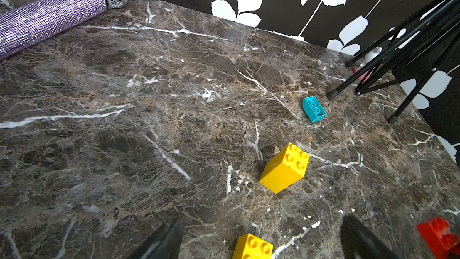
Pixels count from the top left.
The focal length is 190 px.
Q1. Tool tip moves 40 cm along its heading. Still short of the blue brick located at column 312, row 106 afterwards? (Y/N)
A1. N.

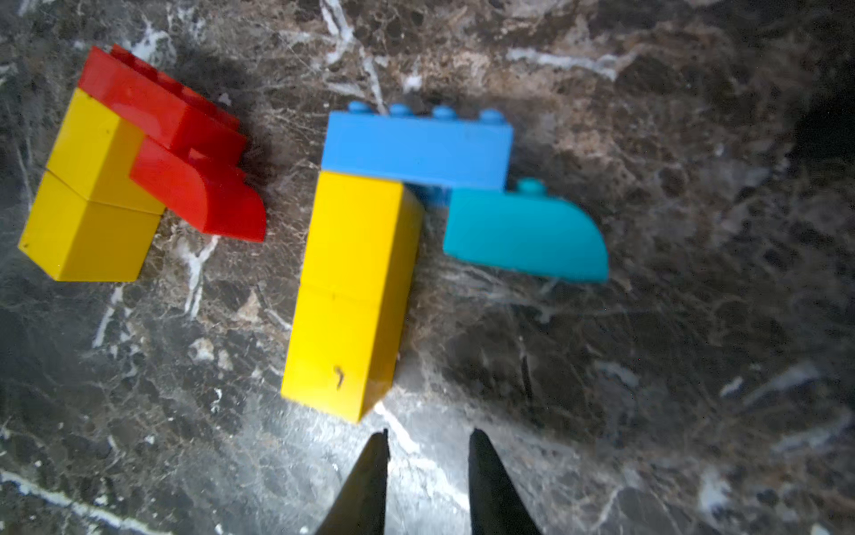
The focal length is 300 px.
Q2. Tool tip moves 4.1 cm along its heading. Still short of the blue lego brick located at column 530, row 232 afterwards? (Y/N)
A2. N.

